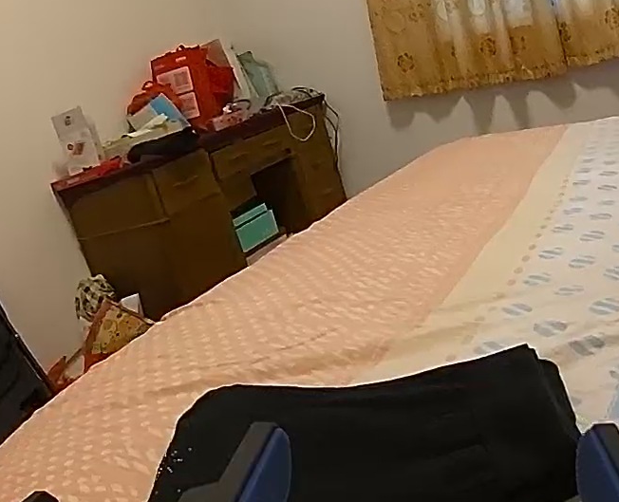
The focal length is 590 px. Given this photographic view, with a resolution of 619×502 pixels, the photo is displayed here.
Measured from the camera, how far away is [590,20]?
193.4cm

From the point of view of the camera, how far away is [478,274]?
640 millimetres

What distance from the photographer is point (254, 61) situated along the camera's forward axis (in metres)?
2.79

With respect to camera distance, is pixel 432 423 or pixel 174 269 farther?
pixel 174 269

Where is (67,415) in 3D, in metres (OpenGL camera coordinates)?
(-0.270, -0.171, -0.581)

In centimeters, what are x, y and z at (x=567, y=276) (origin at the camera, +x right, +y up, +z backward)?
(26.7, -2.6, -56.5)

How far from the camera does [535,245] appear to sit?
67.1 cm

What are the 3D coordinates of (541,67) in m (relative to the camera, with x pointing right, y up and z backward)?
(0.896, 0.746, -2.114)

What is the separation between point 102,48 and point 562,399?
253.1cm

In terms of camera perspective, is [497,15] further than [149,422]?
Yes

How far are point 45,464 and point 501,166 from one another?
3.286 feet

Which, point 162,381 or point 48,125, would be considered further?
point 48,125

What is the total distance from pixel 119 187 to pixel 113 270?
14.29 inches

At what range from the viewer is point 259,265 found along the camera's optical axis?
92.5 centimetres

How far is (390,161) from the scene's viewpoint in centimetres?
270.1

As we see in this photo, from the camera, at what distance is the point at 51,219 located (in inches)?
85.86

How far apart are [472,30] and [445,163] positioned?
116.1cm

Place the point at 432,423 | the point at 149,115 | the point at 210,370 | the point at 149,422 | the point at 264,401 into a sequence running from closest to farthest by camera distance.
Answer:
the point at 432,423, the point at 264,401, the point at 149,422, the point at 210,370, the point at 149,115

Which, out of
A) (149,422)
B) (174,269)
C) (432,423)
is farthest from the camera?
(174,269)

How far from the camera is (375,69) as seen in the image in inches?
101.55

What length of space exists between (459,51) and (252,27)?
3.690ft

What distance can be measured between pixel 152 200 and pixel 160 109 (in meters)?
0.60

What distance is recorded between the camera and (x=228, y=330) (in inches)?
26.59
